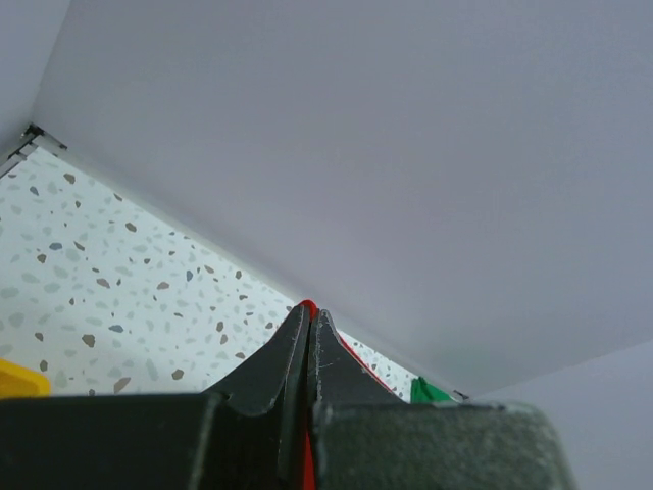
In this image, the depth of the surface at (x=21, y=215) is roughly 55.0 centimeters.
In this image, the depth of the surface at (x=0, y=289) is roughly 49.1 centimeters.
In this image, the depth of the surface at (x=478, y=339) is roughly 91.6 centimeters.
